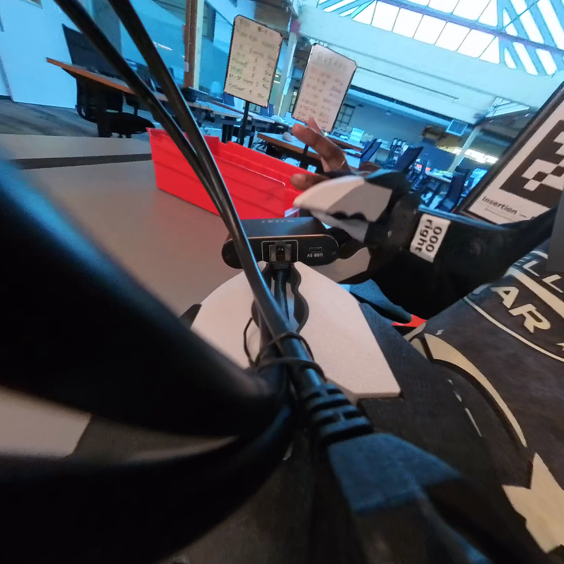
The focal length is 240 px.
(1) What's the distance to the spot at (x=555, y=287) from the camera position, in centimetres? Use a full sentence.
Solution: The z-distance from the camera to the spot at (x=555, y=287) is 16.9 centimetres.
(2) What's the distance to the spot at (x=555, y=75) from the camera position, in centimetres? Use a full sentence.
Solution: The z-distance from the camera to the spot at (x=555, y=75) is 432.8 centimetres.
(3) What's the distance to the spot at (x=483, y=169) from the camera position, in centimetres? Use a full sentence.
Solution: The z-distance from the camera to the spot at (x=483, y=169) is 495.6 centimetres.
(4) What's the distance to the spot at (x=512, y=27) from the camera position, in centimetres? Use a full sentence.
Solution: The z-distance from the camera to the spot at (x=512, y=27) is 412.7 centimetres.
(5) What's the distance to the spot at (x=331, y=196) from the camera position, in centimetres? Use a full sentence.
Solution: The z-distance from the camera to the spot at (x=331, y=196) is 15.6 centimetres.
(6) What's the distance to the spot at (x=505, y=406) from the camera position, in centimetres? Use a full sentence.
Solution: The z-distance from the camera to the spot at (x=505, y=406) is 14.4 centimetres.
